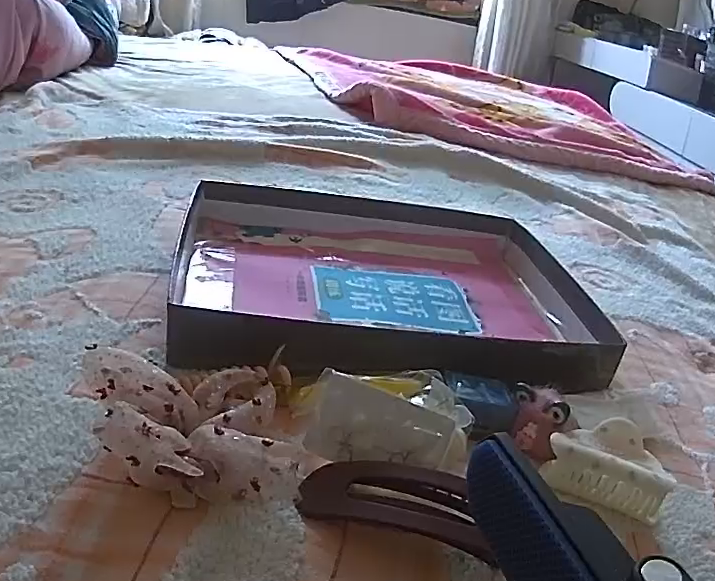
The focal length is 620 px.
- the point at (610, 463) depth from viewpoint (cm): 28.9
- camera range to the point at (89, 115) (cm): 81.4
- the point at (160, 165) depth (cm): 66.2
- farther one between the point at (484, 83) and the point at (148, 62): point at (484, 83)
- camera depth of the point at (547, 408) (cm): 32.5
